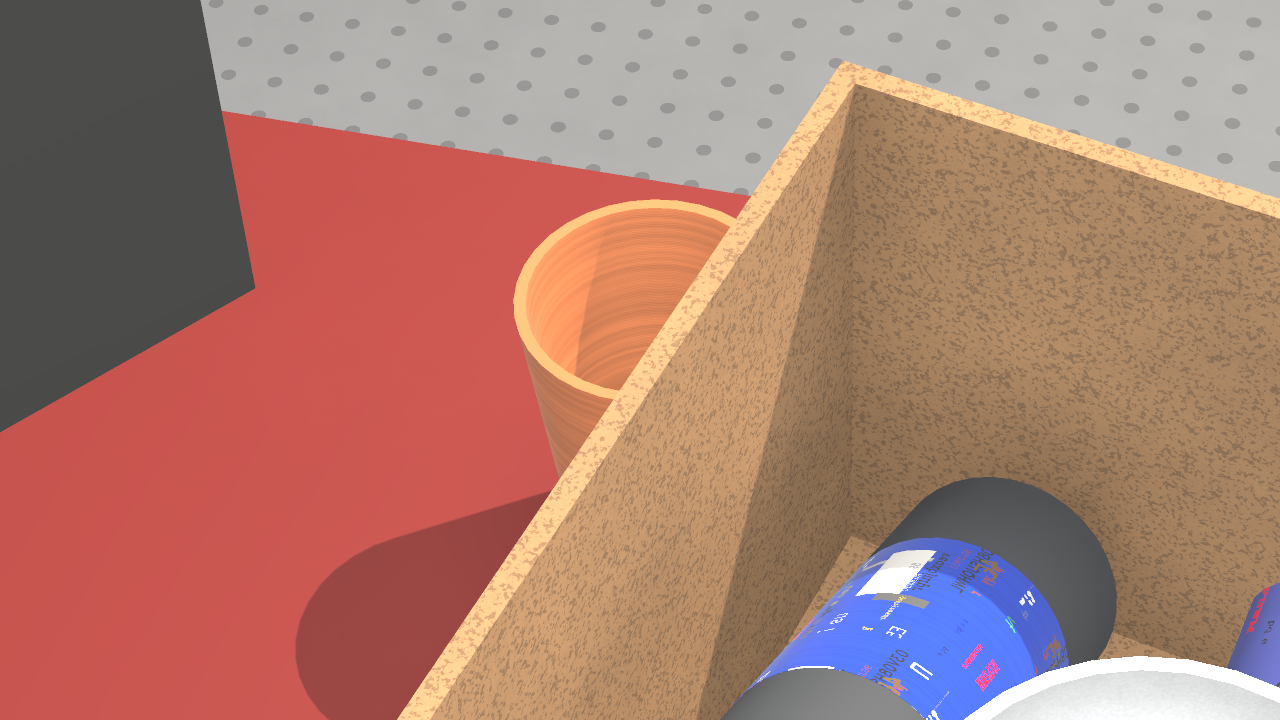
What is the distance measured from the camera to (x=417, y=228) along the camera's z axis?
3.176ft

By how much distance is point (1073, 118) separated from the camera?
1905mm

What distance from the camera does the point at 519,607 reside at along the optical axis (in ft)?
2.189

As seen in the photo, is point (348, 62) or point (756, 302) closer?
point (756, 302)

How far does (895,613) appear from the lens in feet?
2.464

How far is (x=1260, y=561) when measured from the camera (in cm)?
80.7

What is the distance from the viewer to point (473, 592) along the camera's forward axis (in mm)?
877

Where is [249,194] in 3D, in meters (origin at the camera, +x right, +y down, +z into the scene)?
(-0.117, -0.049, 0.980)

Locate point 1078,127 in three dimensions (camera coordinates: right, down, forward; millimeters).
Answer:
(254, -135, 1900)

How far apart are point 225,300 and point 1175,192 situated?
0.215 meters

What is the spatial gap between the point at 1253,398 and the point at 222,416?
0.304 metres

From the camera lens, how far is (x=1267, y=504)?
2.595ft

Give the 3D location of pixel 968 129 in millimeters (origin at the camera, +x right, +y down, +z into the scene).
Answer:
(75, -53, 749)

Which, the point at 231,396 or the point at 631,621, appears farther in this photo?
the point at 231,396

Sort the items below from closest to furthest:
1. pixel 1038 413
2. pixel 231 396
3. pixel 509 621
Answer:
1. pixel 509 621
2. pixel 1038 413
3. pixel 231 396

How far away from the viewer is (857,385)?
0.834m

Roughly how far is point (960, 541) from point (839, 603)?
3.9 cm

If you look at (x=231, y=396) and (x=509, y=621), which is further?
(x=231, y=396)

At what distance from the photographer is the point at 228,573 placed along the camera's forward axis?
2.904ft

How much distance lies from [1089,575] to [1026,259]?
0.087 meters

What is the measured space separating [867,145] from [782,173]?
39 millimetres

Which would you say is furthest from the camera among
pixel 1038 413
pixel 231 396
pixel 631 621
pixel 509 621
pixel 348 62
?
pixel 348 62

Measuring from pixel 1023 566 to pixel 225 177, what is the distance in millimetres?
214
